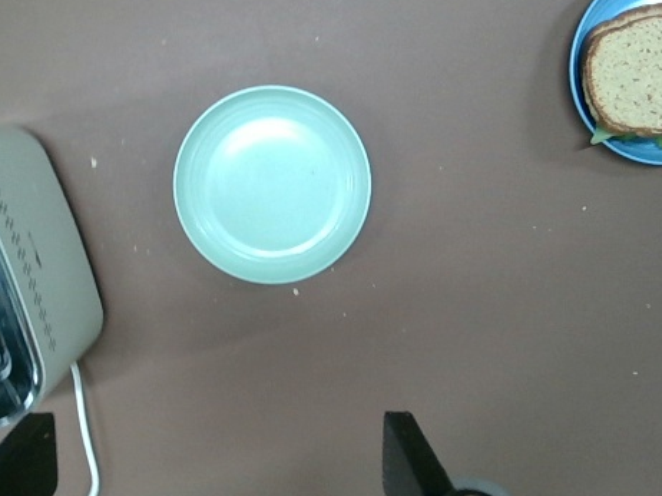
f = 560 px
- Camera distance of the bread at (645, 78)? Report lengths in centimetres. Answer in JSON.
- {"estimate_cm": 51.9}
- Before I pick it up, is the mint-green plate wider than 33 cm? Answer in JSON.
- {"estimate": false}
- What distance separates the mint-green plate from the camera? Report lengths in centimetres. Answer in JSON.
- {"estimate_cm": 57.3}
